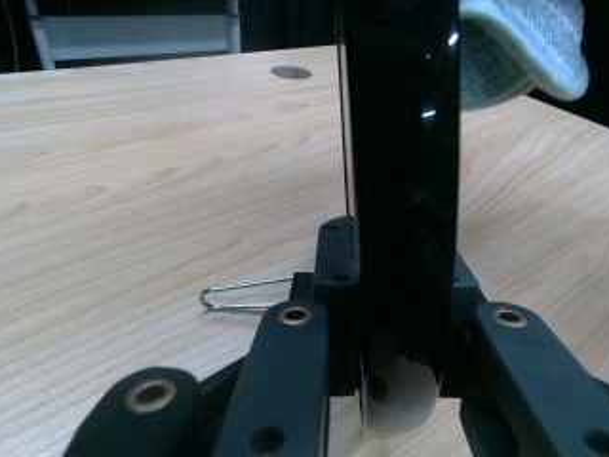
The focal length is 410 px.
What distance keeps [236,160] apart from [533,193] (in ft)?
0.780

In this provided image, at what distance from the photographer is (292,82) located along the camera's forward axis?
470mm

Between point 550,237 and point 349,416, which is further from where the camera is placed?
point 550,237

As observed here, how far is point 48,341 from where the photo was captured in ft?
0.606

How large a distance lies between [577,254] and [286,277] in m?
0.194

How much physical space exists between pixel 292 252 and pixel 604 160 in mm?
340

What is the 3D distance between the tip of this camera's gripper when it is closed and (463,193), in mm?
228

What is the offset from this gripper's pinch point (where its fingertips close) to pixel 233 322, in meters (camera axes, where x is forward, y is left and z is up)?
(0.087, 0.052, -0.037)

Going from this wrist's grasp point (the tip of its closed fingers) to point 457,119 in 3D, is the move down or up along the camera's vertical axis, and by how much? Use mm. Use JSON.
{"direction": "up", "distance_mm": 23}

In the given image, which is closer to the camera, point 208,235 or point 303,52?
point 208,235

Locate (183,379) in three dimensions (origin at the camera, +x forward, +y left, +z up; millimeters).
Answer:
(62, 18, -22)

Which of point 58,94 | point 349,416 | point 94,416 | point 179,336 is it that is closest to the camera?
point 94,416

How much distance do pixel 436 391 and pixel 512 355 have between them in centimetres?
2.0

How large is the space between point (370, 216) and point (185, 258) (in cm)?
18.7

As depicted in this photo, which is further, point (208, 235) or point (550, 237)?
point (550, 237)

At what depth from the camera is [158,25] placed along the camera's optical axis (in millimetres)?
1665

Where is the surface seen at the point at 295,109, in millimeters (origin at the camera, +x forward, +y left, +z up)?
(409, 8, 117)

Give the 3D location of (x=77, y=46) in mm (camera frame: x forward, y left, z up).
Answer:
(1552, 816, 657)

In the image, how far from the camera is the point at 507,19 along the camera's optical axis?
0.146 meters

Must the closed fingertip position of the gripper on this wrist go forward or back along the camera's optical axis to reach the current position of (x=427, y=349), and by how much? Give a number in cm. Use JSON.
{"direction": "back", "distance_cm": 4.2}

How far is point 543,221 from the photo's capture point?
28.8 cm

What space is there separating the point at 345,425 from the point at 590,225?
0.807 ft

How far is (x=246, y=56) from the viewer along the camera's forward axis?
1.757 feet

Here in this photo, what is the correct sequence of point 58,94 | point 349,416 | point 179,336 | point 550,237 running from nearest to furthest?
point 349,416, point 179,336, point 550,237, point 58,94

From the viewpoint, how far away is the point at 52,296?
0.204m

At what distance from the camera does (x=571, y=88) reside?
0.146m

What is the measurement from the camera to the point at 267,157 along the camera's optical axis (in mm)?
330
